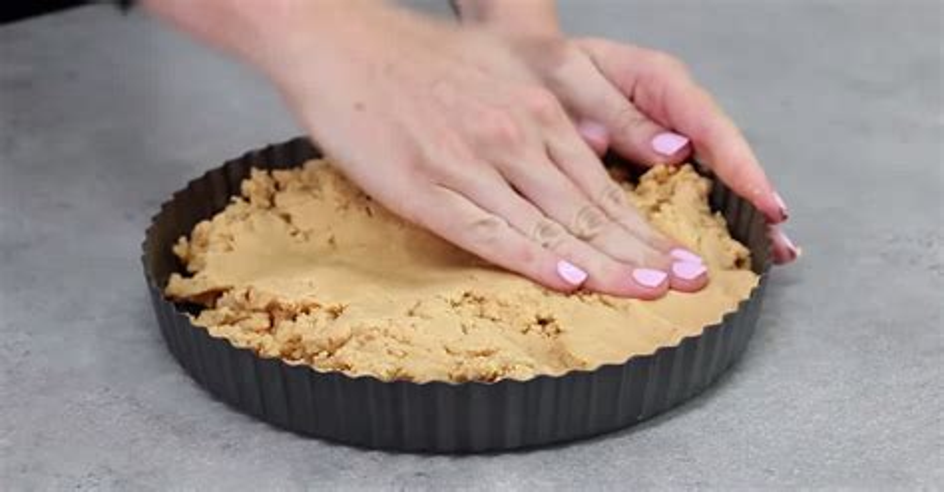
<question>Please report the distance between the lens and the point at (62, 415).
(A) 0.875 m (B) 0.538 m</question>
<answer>(A)</answer>
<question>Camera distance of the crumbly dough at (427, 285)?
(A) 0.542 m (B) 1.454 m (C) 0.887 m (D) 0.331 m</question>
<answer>(C)</answer>
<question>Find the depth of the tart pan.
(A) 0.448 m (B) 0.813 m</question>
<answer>(B)</answer>
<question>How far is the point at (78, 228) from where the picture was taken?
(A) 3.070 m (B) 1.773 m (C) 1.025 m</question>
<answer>(C)</answer>
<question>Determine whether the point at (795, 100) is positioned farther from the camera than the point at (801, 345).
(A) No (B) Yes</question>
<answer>(B)</answer>
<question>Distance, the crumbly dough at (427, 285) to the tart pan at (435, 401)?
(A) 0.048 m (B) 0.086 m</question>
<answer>(B)</answer>
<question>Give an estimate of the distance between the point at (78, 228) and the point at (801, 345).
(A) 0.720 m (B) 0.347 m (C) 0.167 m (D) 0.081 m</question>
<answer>(B)</answer>
